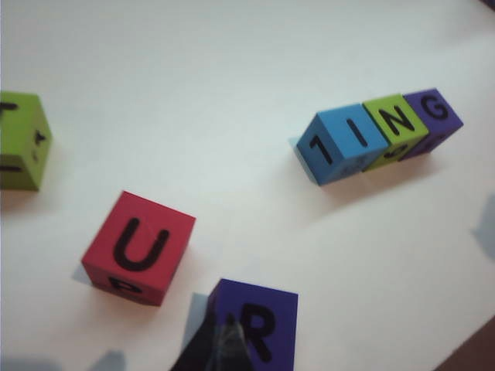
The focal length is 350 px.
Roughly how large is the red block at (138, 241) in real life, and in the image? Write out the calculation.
Actual size ≈ 6.9 cm
Edges: (116, 293), (155, 203)
Apparent size = √((155 − 116)² + (293 − 203)²) = 98 px
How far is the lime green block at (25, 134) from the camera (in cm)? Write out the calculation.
Actual size ≈ 6.8 cm
Edges: (25, 93), (25, 189)
Apparent size = 189 − 93 = 96 px
Depth = focal length × actual size / apparent size = 350 × 6.8 / 96 = 24.8 cm
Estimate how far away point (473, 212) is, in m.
0.367
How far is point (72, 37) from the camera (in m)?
0.343
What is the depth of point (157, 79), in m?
0.345
